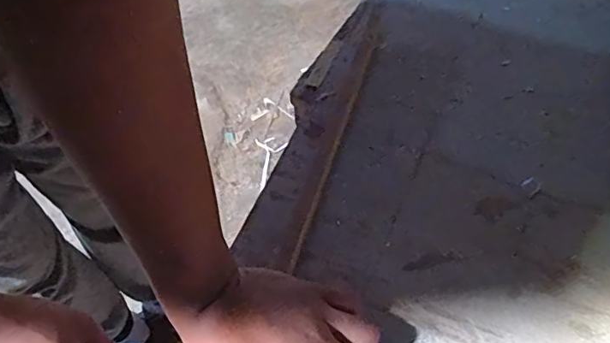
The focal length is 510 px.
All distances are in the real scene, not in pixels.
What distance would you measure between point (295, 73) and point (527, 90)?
1.065 metres

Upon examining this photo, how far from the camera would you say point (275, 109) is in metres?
1.441

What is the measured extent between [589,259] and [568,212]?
0.043m

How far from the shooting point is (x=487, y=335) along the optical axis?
354mm

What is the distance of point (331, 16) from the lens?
1.701 metres

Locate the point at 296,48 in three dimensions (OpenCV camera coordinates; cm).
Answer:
(-2.3, -36.2, 159.0)

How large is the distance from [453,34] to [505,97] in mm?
93

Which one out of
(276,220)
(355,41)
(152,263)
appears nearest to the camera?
(152,263)

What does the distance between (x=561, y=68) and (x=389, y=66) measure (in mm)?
158

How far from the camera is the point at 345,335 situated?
33.1 cm

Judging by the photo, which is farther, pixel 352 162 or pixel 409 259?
pixel 352 162

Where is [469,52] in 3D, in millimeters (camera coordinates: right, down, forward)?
(165, -116, 518)

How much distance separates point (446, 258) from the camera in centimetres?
39.3

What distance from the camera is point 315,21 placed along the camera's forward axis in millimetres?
1654

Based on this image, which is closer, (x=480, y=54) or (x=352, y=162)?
(x=352, y=162)

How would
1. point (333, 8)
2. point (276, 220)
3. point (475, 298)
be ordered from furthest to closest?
point (333, 8) → point (276, 220) → point (475, 298)

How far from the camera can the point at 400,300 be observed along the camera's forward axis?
0.371 meters

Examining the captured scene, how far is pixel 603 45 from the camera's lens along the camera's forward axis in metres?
0.480

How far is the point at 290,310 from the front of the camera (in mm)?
329

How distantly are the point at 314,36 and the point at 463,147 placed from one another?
1217mm

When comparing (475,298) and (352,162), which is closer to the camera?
(475,298)

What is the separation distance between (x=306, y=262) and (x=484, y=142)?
0.197 m

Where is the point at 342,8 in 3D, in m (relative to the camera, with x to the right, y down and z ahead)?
(0.128, -0.529, 1.761)
